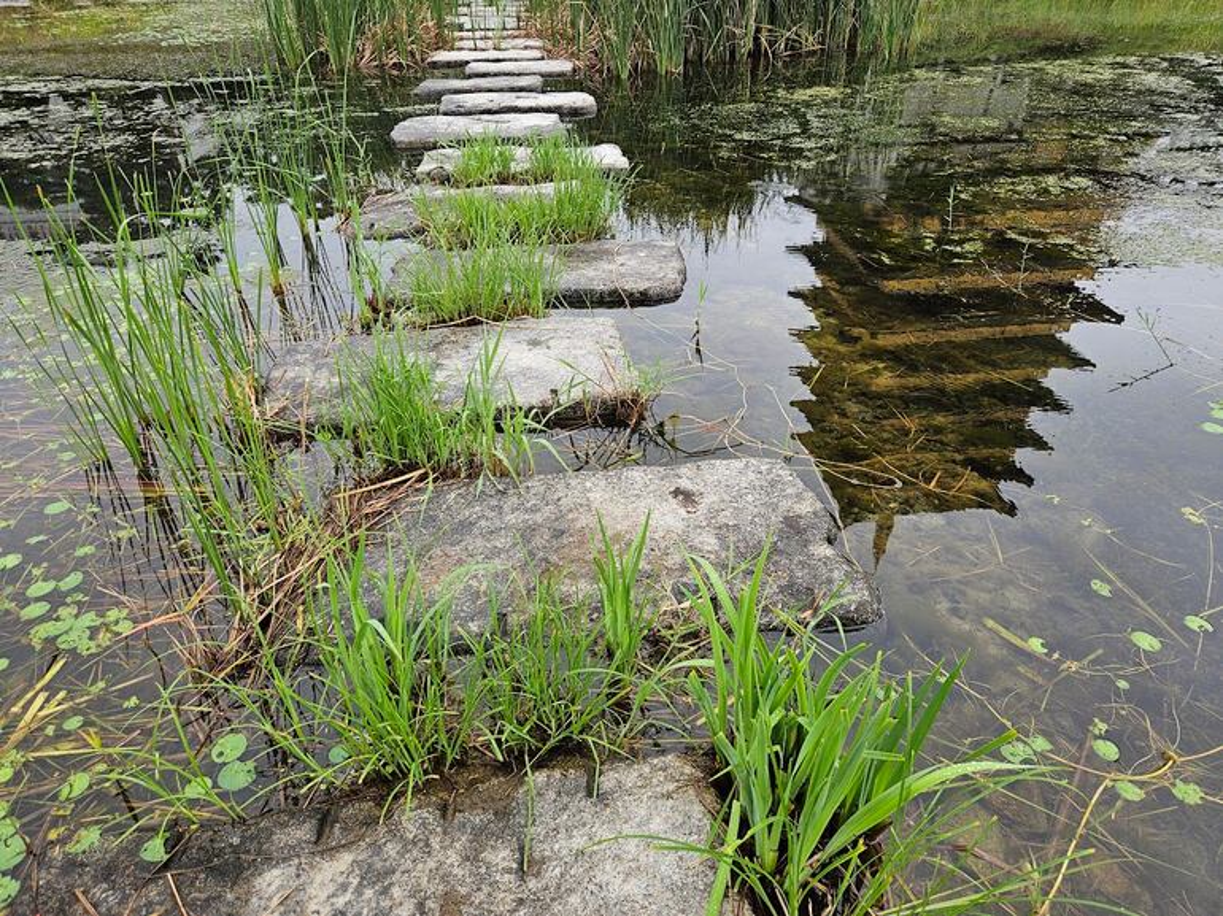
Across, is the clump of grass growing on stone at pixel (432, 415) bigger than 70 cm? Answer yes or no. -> no
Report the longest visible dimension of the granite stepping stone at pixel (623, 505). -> around 76 cm
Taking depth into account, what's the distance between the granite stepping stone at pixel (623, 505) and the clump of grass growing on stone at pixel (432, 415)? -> around 37 cm
